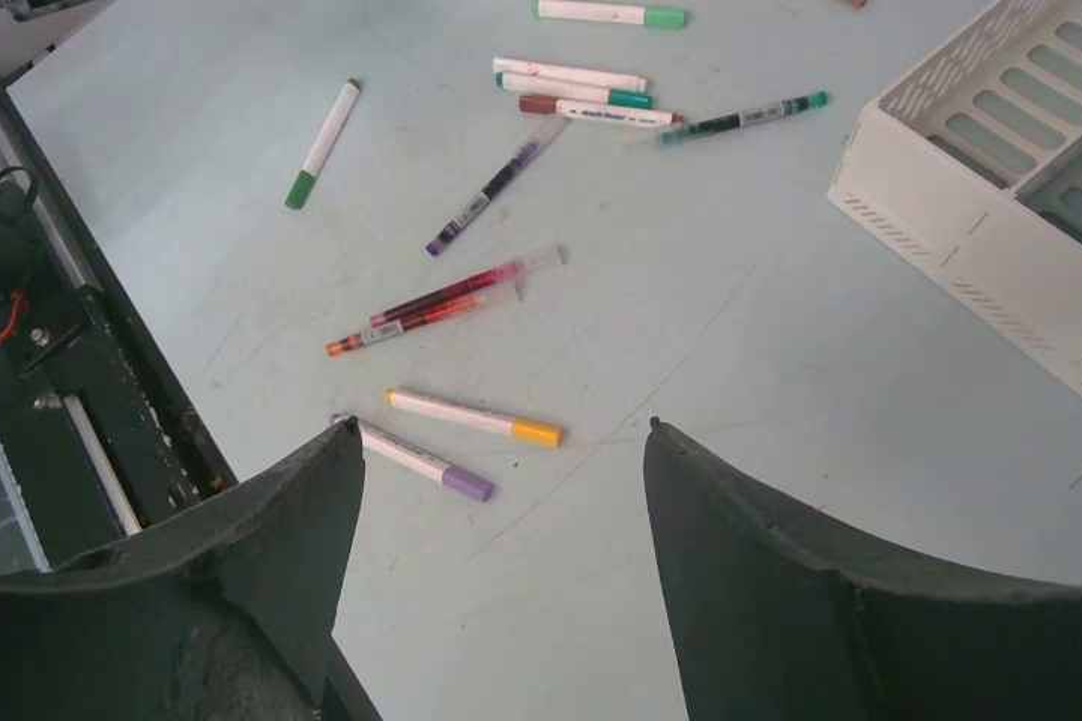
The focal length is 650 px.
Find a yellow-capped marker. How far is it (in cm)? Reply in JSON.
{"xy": [477, 418], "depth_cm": 41.9}
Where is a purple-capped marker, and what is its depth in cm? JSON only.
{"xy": [418, 458], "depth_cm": 41.9}
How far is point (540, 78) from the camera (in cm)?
49.6
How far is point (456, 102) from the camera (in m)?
0.516
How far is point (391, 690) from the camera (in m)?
0.387
